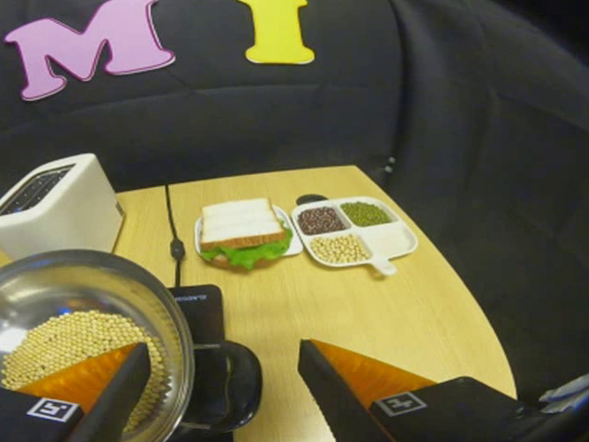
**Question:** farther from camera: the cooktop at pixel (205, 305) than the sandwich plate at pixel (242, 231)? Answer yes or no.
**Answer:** no

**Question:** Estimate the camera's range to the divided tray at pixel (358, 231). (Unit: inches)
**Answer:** approximately 14.6 in

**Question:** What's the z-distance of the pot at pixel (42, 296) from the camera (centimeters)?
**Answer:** approximately 15.7 cm

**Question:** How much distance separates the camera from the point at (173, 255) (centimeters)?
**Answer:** approximately 31.7 cm

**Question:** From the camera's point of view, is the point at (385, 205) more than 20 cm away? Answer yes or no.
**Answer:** yes

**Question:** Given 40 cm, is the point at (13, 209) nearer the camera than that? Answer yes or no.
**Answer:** yes

